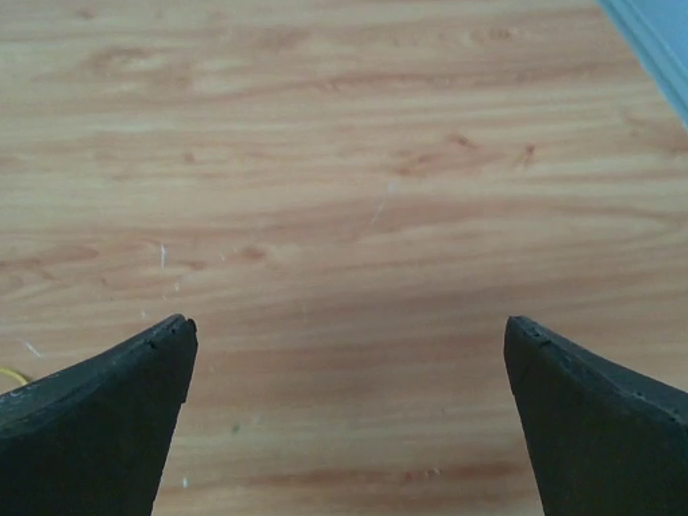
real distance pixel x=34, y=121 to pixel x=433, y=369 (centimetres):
29.1
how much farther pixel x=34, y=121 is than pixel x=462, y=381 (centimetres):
11.0
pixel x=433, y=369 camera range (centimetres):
22.5
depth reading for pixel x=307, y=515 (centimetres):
19.2
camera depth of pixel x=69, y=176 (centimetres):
30.1
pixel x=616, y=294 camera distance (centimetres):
24.5
